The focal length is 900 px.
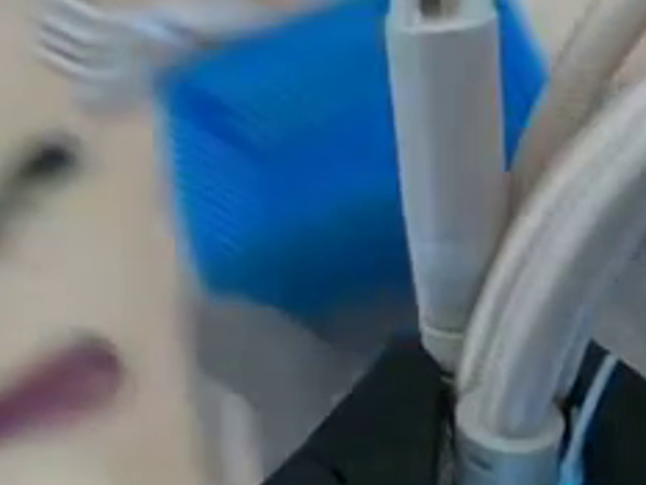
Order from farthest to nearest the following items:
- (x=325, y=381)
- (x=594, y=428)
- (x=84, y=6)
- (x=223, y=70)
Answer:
1. (x=84, y=6)
2. (x=223, y=70)
3. (x=325, y=381)
4. (x=594, y=428)

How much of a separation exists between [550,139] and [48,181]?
1.402ft

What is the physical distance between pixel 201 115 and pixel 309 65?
5.5 cm

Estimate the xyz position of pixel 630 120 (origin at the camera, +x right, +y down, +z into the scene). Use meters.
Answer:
(0.027, -0.011, 0.077)

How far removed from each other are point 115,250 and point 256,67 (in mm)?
114

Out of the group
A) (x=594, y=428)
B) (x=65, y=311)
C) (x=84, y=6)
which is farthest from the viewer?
(x=84, y=6)

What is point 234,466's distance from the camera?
37.3 centimetres

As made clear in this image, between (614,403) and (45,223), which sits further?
(45,223)

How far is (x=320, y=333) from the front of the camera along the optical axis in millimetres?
385

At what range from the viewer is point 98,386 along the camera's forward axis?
0.413 metres

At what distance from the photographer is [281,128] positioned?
1.426 ft

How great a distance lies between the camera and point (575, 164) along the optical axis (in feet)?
0.265

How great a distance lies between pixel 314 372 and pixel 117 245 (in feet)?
0.424

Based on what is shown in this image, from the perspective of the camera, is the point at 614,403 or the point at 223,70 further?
the point at 223,70

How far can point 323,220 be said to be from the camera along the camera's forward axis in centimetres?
33.9

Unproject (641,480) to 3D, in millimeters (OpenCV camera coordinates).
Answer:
(26, 19, 71)

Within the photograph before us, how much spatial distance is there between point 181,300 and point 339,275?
89 mm

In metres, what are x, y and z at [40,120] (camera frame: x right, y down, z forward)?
(-0.152, -0.067, 0.508)

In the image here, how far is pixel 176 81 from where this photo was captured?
0.400 m

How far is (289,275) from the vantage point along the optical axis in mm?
357

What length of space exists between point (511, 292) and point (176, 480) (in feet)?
1.048

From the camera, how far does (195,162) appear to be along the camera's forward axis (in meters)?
0.379

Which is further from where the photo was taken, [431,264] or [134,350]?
[134,350]
